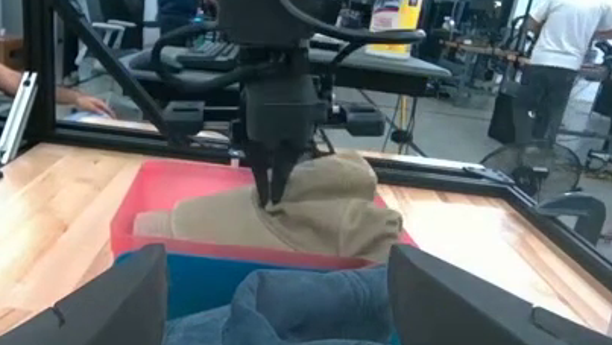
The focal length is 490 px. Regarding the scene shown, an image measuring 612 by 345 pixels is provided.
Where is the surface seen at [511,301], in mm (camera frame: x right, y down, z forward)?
(31, 20, 81)

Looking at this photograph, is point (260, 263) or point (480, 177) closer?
point (260, 263)

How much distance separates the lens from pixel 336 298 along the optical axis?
0.290 metres

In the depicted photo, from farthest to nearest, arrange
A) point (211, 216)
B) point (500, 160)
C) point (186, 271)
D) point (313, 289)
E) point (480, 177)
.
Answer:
point (500, 160)
point (480, 177)
point (211, 216)
point (186, 271)
point (313, 289)

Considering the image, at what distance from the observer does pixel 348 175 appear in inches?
16.79

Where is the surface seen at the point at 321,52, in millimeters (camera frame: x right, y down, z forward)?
(31, -278, 1161)

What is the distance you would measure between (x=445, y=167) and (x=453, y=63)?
456.0cm

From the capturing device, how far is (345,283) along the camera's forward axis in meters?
0.298

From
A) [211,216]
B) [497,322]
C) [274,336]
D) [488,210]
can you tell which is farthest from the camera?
[488,210]

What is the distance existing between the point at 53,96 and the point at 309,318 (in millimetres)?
622

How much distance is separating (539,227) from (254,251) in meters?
0.484

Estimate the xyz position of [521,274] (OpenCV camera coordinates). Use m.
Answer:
(0.230, 0.111, 0.565)

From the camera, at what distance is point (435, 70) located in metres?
1.129

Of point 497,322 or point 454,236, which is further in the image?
point 454,236

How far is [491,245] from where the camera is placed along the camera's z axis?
2.061 feet

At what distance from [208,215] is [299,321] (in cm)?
16.4

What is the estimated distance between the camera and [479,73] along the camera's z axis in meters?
5.039

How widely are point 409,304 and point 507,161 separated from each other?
3059 mm

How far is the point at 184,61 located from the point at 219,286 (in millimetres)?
892

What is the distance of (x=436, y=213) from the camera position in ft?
2.298

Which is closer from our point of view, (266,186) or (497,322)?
(497,322)

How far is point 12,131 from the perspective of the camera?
647 mm

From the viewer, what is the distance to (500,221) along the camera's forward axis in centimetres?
71.3
